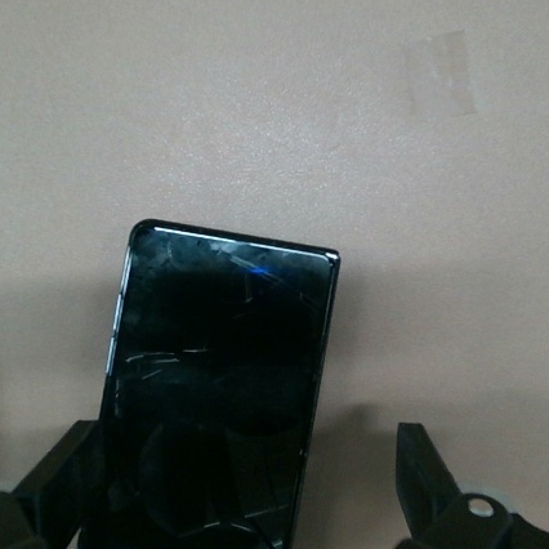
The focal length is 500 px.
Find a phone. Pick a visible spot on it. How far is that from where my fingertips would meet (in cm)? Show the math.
Where the fingertips would meet: pixel (251, 434), depth ≈ 16.4 cm
Phone: pixel (222, 313), depth ≈ 15.9 cm
Forward = object depth − fingertip depth = 15.9 − 16.4 = -0.5 cm
Right of the fingertips ≈ -0.9 cm
Down from the fingertips ≈ -4.0 cm
Total distance = √(forward² + right² + down²) = √((-0.5)² + (-0.9)² + (-4.0)²) = 4.1 cm
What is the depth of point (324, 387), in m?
0.18
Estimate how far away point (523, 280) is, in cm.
18.1
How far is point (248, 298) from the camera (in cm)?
15.9
